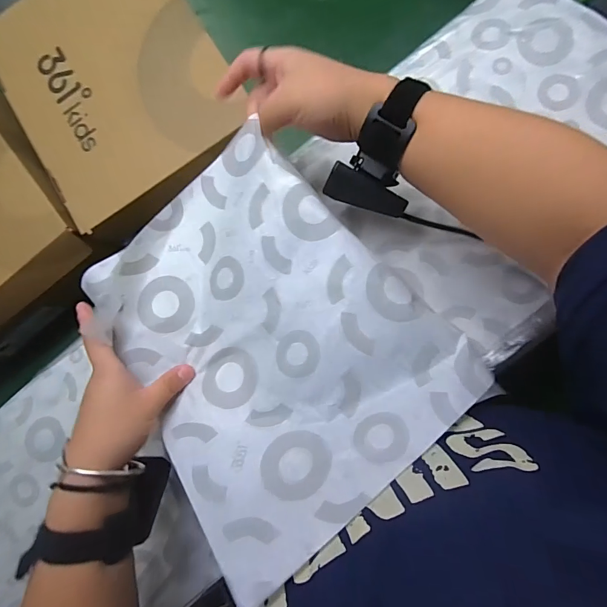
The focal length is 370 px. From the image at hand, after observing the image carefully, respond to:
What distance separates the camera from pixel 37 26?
1.389 ft

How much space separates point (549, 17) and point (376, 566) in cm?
49.1

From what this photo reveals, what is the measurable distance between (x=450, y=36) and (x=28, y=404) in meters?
0.580

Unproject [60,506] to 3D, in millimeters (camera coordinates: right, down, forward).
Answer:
(-161, 134, 235)

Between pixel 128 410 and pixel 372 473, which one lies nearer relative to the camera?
pixel 372 473

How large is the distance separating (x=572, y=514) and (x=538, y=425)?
3.70 inches

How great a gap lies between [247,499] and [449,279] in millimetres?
266

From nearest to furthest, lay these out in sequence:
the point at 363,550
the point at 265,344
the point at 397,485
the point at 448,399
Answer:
the point at 363,550
the point at 397,485
the point at 448,399
the point at 265,344

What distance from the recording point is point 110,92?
0.424 m

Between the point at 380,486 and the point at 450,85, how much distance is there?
0.376 metres

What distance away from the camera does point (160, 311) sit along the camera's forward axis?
1.019 feet

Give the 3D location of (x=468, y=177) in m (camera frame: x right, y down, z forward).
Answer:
(0.115, -0.088, 0.273)

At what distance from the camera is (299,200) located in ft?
0.960

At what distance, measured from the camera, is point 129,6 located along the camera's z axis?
417mm

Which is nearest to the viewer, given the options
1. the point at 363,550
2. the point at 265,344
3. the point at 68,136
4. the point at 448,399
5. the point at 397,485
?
the point at 363,550

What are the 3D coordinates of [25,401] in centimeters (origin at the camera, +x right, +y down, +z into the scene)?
(-30.0, 10.6, 38.9)

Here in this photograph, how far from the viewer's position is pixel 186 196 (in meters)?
0.324

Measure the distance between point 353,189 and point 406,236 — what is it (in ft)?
0.270

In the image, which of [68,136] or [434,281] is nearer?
[434,281]

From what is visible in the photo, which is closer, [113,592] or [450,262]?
[113,592]

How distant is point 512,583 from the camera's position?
154 millimetres

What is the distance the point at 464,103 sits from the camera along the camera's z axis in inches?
10.67

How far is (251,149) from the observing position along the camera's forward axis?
0.316 metres
